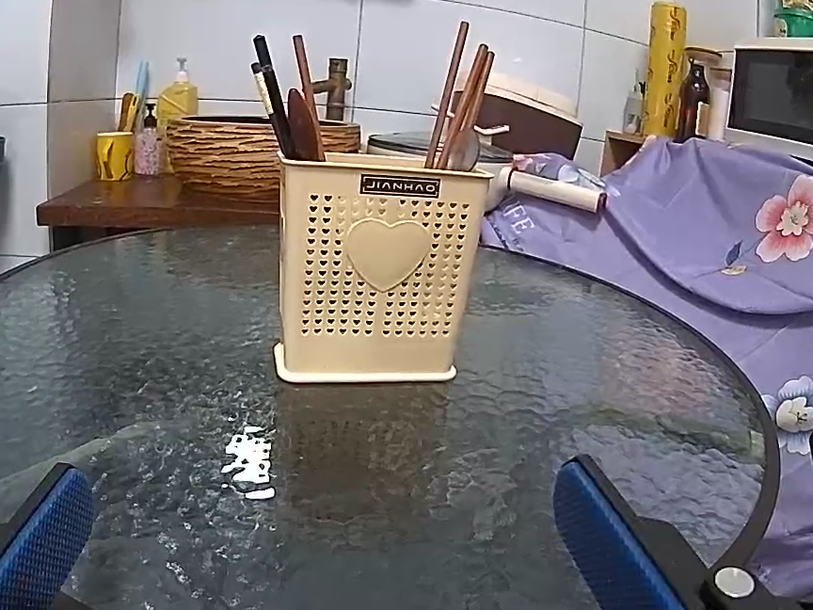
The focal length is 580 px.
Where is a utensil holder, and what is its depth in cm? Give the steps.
Position in the image: (378, 268)
Edge pixels: (280, 267), (472, 272)
Size in pixels = sqrt((472 - 280)^2 + (272 - 267)^2) = 192 px
Real size: about 13.4 cm
Depth = focal length * real size / size in pixels = 580 * 13.4 / 192 = 40.5 cm
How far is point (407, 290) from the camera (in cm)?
39.7
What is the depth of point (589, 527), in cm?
9.3
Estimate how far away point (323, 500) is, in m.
0.291
